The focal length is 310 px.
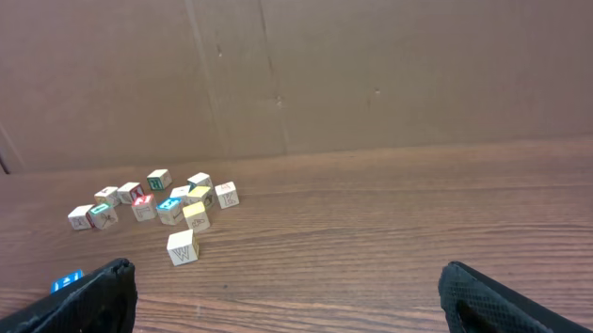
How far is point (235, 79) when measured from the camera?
612 millimetres

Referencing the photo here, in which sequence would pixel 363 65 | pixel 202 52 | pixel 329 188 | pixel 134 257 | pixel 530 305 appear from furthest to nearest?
1. pixel 202 52
2. pixel 363 65
3. pixel 329 188
4. pixel 134 257
5. pixel 530 305

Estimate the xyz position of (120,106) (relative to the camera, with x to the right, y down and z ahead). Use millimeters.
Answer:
(-407, -138, 697)

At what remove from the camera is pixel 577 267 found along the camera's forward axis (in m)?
0.295

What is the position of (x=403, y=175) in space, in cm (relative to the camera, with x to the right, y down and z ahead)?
(17.7, 1.5, 50.6)

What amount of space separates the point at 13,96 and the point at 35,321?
0.974 m

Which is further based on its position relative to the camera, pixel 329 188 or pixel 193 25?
pixel 193 25

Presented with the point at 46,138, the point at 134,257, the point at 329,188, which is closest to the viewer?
the point at 134,257

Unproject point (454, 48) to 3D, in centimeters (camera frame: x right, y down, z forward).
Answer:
(26.8, -20.1, 51.5)

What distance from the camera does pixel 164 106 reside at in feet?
2.208

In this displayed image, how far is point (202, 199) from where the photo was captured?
19.20 inches

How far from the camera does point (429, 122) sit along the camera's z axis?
577 millimetres

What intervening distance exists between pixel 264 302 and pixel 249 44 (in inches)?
18.04

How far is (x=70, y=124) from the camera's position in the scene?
2.467 feet

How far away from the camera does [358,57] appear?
551 mm

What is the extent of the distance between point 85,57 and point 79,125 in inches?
7.03

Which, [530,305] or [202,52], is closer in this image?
[530,305]

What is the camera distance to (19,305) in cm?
36.6

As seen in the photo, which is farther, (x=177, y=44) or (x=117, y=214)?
(x=177, y=44)

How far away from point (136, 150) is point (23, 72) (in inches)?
12.48

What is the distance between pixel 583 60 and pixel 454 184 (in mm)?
301

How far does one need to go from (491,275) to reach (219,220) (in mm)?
355

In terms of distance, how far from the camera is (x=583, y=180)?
0.420 m
